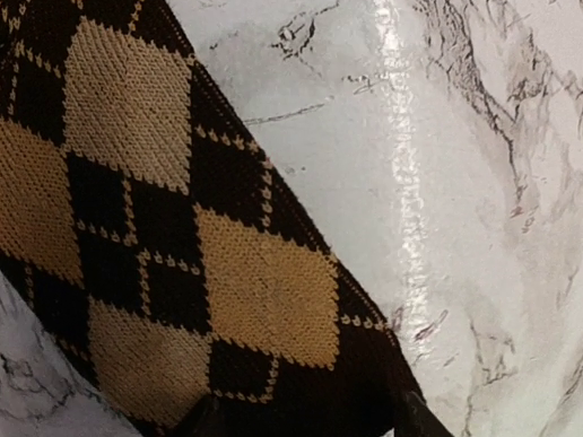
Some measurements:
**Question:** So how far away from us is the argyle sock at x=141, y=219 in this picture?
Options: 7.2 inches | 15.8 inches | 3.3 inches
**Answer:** 3.3 inches

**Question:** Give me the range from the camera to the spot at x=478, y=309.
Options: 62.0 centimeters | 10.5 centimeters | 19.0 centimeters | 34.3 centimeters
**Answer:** 10.5 centimeters

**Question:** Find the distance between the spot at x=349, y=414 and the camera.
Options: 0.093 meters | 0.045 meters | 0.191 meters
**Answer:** 0.093 meters

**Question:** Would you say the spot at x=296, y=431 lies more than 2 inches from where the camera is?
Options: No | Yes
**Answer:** Yes

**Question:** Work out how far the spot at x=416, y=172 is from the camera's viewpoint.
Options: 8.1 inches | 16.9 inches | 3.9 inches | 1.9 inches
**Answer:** 3.9 inches

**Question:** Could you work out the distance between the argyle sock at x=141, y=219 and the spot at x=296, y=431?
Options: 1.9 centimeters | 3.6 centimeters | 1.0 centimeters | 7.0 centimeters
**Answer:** 7.0 centimeters

